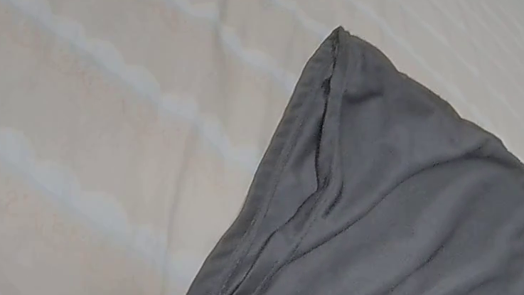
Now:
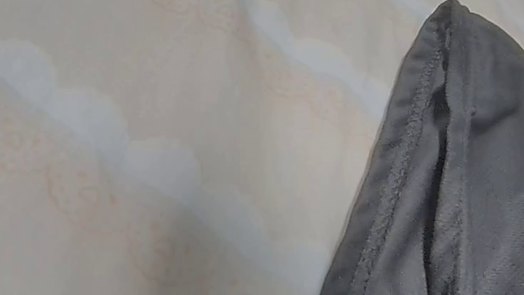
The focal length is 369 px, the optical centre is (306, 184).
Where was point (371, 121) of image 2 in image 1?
[285, 94]
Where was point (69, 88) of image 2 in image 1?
[130, 65]
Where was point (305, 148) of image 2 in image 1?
[249, 104]
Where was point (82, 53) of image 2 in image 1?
[135, 49]
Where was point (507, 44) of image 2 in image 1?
[375, 53]
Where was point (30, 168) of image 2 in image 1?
[114, 101]
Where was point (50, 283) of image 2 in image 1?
[125, 153]
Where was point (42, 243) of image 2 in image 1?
[121, 135]
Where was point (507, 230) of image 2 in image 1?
[367, 156]
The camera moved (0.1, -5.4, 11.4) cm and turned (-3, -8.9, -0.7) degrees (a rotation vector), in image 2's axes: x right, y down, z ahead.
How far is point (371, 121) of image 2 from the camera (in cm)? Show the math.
Same point in image 1: (285, 94)
Lens distortion: small
Without the rotation = (285, 94) rotated by (3, 8.9, 0.7) degrees = (344, 73)
Disparity in y = 73 - 121 = -48 px
Pixels from centre = 73 - 184 = -111 px
Depth = (focal length × move down - pixels from centre × move ahead) / disparity = (369 × (-5.4) - (-111) × 11.4) / (-48) = (-1992.6 - (-1265.4)) / (-48) = -727.2 / (-48) = 15.2 cm
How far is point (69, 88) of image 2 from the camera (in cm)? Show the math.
Same point in image 1: (130, 65)
Lens distortion: too large to triangulate
Depth ≈ 10.1 cm
